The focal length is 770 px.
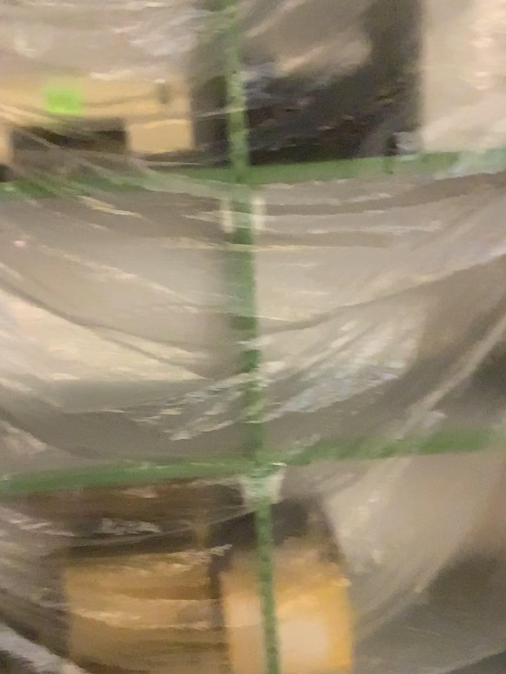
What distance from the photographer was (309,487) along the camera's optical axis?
5.91 ft

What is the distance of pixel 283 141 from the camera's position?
1.69 m

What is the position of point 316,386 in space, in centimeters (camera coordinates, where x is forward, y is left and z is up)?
(177, -15, -11)

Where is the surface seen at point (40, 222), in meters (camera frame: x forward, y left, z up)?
(1.61, 0.44, 0.24)

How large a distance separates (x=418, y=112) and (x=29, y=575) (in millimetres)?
1364

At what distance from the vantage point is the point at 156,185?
162 cm

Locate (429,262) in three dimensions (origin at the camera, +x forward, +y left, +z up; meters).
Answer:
(1.64, -0.37, 0.16)

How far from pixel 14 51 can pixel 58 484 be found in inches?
36.4

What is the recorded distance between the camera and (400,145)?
1.69 metres

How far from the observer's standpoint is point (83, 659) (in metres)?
1.88

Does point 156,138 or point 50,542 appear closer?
point 156,138

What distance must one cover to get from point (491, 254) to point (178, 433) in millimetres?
777

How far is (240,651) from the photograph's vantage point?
1918mm

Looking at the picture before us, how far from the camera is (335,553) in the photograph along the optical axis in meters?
1.77

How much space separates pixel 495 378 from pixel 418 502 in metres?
0.33

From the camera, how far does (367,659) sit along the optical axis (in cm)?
193

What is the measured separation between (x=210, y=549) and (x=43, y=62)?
1.11 meters

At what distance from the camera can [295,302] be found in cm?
162

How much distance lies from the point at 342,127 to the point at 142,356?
653mm

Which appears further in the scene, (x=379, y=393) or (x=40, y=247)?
(x=379, y=393)
